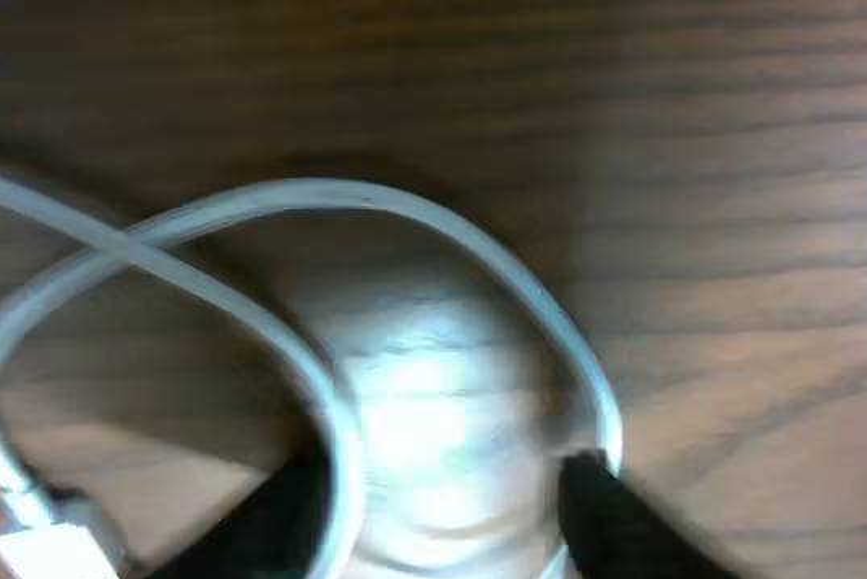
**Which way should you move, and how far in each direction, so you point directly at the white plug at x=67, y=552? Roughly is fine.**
7 centimetres left, 1 centimetre down

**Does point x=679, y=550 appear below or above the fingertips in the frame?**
below

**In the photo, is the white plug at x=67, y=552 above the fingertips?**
no

